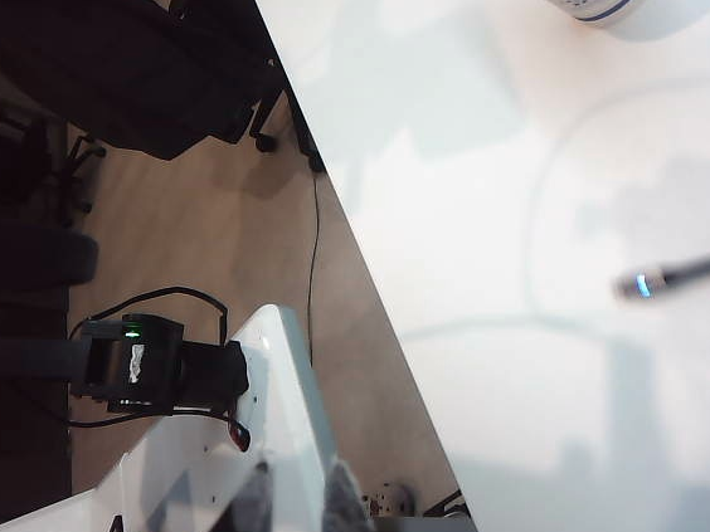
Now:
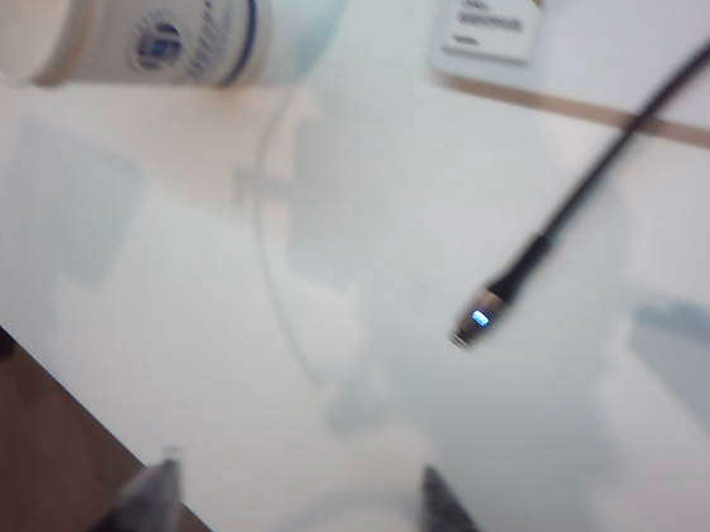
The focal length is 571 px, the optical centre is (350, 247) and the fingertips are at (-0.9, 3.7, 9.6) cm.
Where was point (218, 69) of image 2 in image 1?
[593, 7]
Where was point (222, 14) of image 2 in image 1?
out of view
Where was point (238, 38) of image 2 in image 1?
out of view
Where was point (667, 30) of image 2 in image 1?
out of view
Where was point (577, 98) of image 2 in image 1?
out of view
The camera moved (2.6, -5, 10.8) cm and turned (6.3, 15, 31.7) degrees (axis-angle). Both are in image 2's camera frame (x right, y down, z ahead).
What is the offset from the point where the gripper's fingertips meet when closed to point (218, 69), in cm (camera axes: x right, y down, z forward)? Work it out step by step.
Match in image 1: (593, 7)
Lens distortion: small
With the camera's turn undone = (593, 7) rotated by (-6.3, -15, -31.7) degrees = (302, 39)
Disparity in x = 302 - 218 = 84 px
Pixels from centre = 302 - 350 = -48 px
Depth = (focal length · move right - pixels from centre · move ahead) / disparity = (571 · 2.6 - (-48) · 10.8) / 84 = (1484.6 - (-518.4)) / 84 = 2003 / 84 = 23.8 cm
Right of the camera = (x - centre x) · depth / focal length = (218 - 350) · 23.8 / 571 = -5.5 cm
Down from the camera = (y - centre y) · depth / focal length = (69 - 247) · 23.8 / 571 = -7.4 cm
From the fingertips = (right, down, depth) - fingertips = (-5.5, -7.4, 23.8) - (-0.9, 3.7, 9.6) = (-4.6, -11.1, 14.2) cm
Would closing now pinch that exact spot? no
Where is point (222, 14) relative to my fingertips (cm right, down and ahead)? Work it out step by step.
Match in image 1: out of view, so can't triangulate
Depth ≈ 22.5 cm
Right of the camera = (x - centre x) · depth / focal length = (222 - 350) · 22.5 / 571 = -5.0 cm
Down from the camera = (y - centre y) · depth / focal length = (14 - 247) · 22.5 / 571 = -9.2 cm
From the fingertips = (right, down, depth) - fingertips = (-5.0, -9.2, 22.5) - (-0.9, 3.7, 9.6) = (-4.1, -12.9, 12.9) cm
Would closing now pinch that exact spot? no
